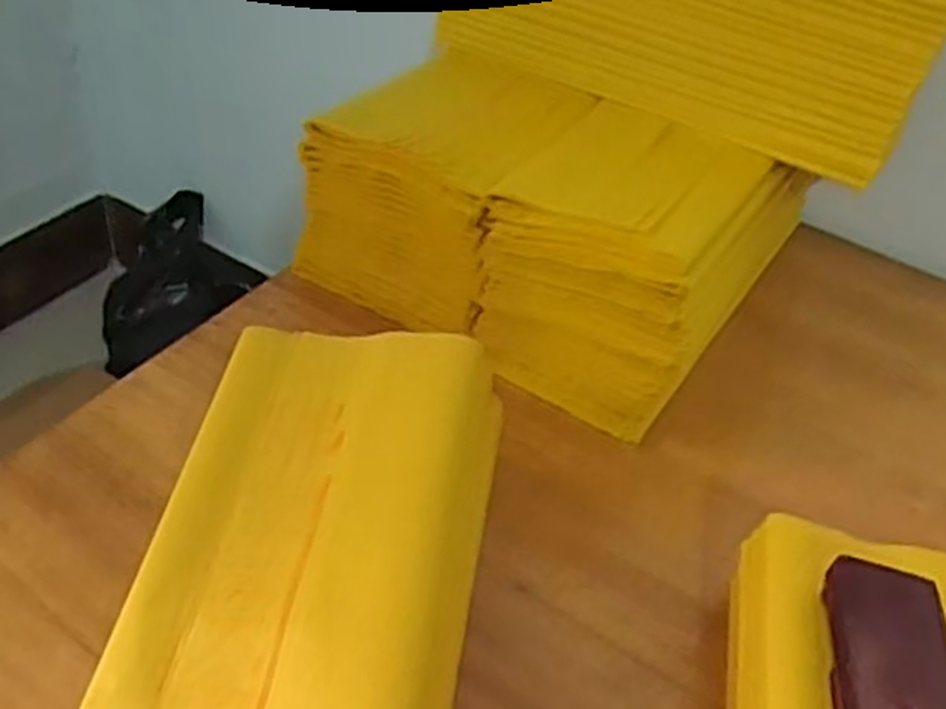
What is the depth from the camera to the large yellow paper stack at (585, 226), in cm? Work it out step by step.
Edges: (314, 116), (726, 322)
Physical size across the view ≈ 30.7 cm
Size in the image = √((726 - 314)² + (322 - 116)²) = 461 px
Focal length ≈ 910 px
Depth = focal length · physical size / size in the image = 910 · 30.7 / 461 = 60.6 cm
